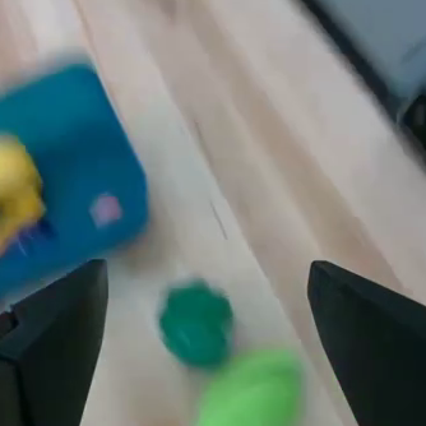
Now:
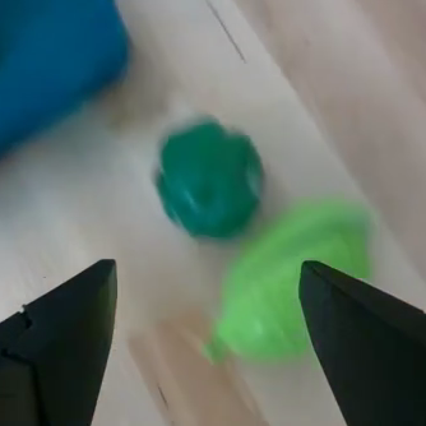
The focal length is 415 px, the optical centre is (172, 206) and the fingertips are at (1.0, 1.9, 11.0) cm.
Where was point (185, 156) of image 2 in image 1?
[183, 308]
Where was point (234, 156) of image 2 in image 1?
[216, 312]
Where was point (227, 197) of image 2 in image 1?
[206, 338]
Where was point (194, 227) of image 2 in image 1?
[186, 357]
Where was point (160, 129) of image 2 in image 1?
[163, 282]
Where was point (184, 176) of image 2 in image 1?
[179, 320]
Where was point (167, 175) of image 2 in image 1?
[167, 317]
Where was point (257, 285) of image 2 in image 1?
[226, 407]
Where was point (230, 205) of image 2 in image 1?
[211, 347]
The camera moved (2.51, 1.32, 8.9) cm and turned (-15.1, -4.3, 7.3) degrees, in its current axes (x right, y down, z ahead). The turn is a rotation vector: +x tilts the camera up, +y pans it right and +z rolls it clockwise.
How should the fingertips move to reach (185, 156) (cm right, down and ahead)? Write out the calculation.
In image 1: (183, 308)
Lens distortion: small
Without the rotation = (183, 308) rotated by (15.1, 4.3, -7.3) degrees = (219, 193)
Parallax in y = 193 - 156 = 37 px
Pixels from centre = 193 - 206 = -13 px
Depth = (focal length * move down - pixels from centre * move ahead) / parallax = (415 * 1.32 - (-13) * 8.9) / 37 = (547.8 - (-115.7)) / 37 = 663.5 / 37 = 17.9 cm
Right of the camera = (x - centre x) * depth / focal length = (185 - 172) * 17.9 / 415 = 0.6 cm
Down from the camera = (y - centre y) * depth / focal length = (156 - 206) * 17.9 / 415 = -2.2 cm
Offset = (right, down, depth) - fingertips = (0.6, -2.2, 17.9) - (1.0, 1.9, 11.0) = (-0.4, -4.1, 6.9) cm
Between the fingers? no
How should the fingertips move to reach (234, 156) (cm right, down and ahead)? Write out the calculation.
In image 1: (216, 312)
Lens distortion: small
Without the rotation = (216, 312) rotated by (15.1, 4.3, -7.3) degrees = (252, 193)
Parallax in y = 193 - 156 = 37 px
Pixels from centre = 193 - 206 = -13 px
Depth = (focal length * move down - pixels from centre * move ahead) / parallax = (415 * 1.32 - (-13) * 8.9) / 37 = (547.8 - (-115.7)) / 37 = 663.5 / 37 = 17.9 cm
Right of the camera = (x - centre x) * depth / focal length = (234 - 172) * 17.9 / 415 = 2.7 cm
Down from the camera = (y - centre y) * depth / focal length = (156 - 206) * 17.9 / 415 = -2.2 cm
Offset = (right, down, depth) - fingertips = (2.7, -2.2, 17.9) - (1.0, 1.9, 11.0) = (1.7, -4.1, 6.9) cm
Between the fingers? no
